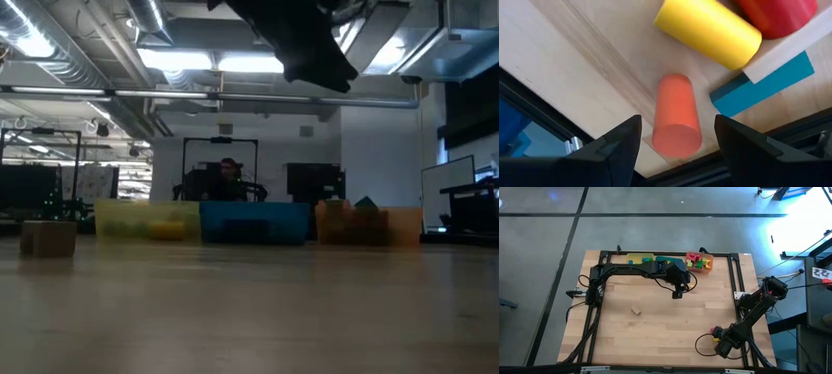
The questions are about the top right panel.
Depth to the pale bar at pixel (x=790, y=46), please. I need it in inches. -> 3.7 in.
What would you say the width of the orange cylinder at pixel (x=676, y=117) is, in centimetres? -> 2.6 cm.
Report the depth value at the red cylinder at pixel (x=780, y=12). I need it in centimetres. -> 8.5 cm.
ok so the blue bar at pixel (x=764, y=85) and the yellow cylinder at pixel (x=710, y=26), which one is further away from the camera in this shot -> The blue bar.
